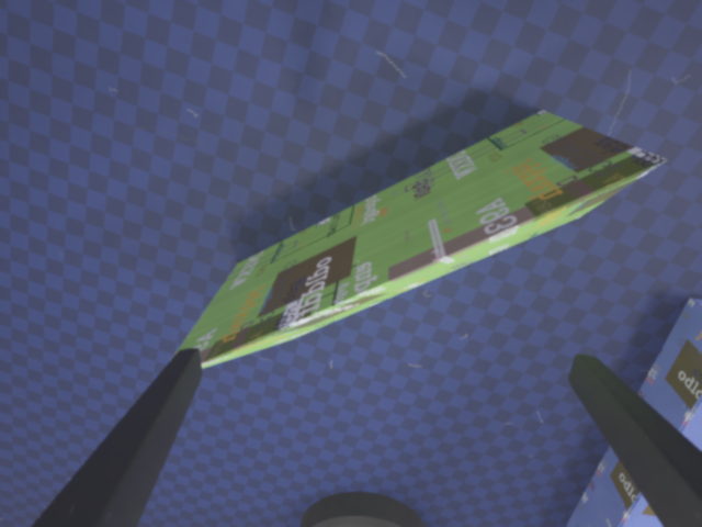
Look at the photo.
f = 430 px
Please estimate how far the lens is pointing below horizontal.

around 63°

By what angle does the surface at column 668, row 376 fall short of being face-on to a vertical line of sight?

around 90°

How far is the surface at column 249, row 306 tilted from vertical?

around 0°

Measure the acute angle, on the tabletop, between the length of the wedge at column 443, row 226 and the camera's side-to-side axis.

around 29°

